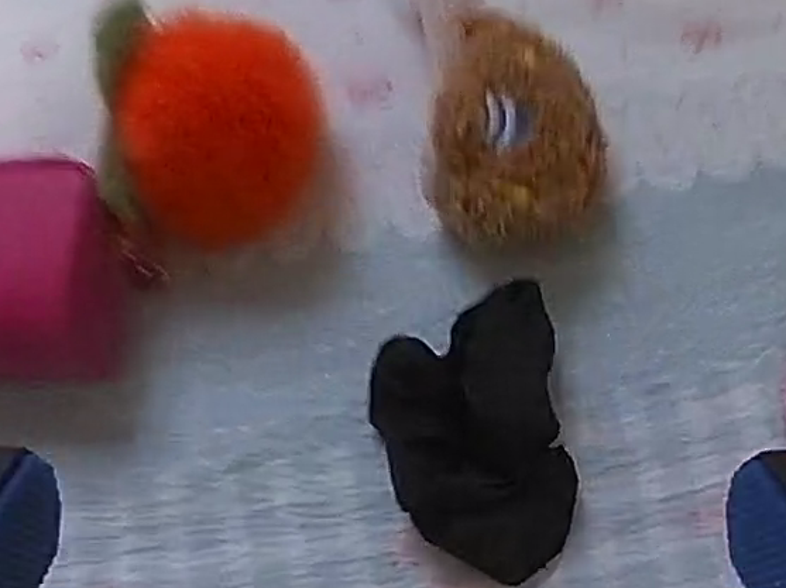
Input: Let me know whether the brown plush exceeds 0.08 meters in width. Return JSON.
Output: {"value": false}
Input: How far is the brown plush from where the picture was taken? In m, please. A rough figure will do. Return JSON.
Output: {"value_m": 0.24}
